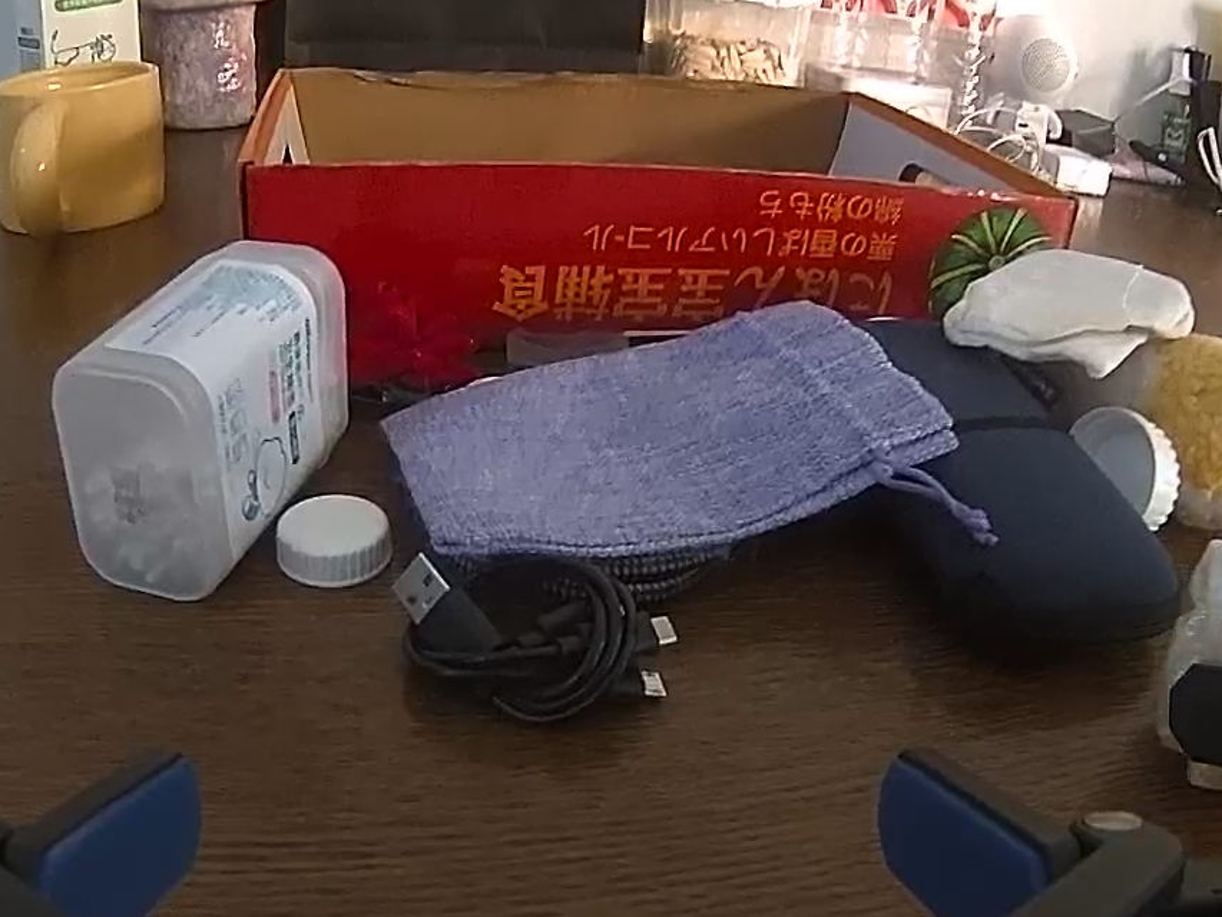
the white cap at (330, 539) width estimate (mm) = 28
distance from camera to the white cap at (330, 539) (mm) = 260
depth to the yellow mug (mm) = 468
